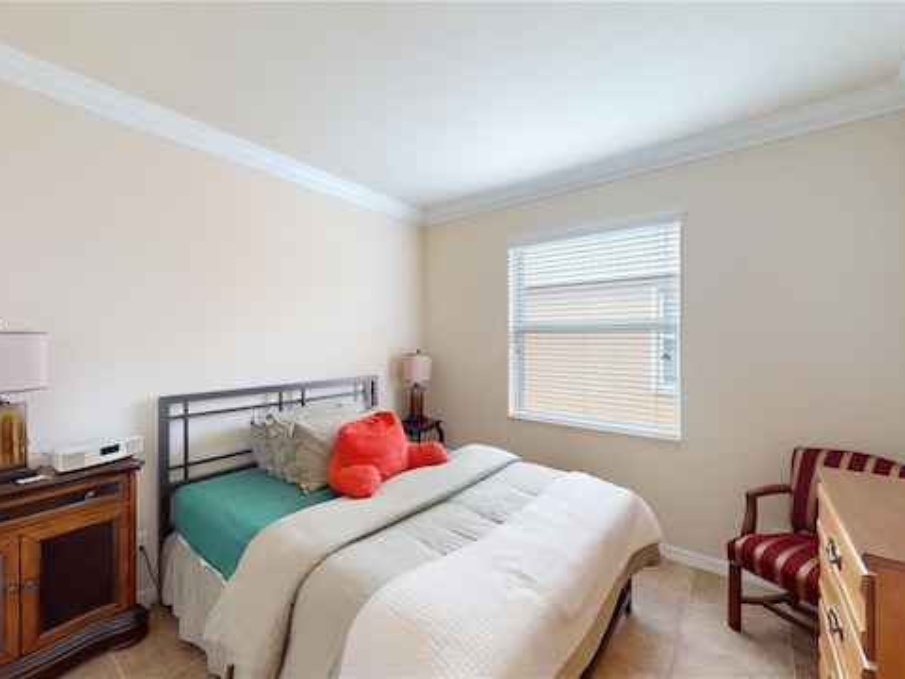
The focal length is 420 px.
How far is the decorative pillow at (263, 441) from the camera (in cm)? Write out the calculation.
Endpoints: (264, 414), (270, 475)
Actual size ≈ 36.6 cm
Size in the image = sqrt((270 - 264)^2 + (475 - 414)^2) = 61 px
Depth = focal length * actual size / size in the image = 420 * 36.6 / 61 = 252.0 cm
